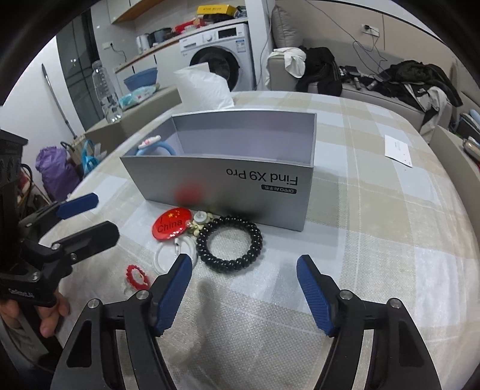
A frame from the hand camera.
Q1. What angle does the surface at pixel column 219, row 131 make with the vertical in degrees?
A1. 1°

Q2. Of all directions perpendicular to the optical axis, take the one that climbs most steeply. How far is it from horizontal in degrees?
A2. 46°

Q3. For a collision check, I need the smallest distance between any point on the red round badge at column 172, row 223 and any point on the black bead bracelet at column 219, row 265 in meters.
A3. 0.014m

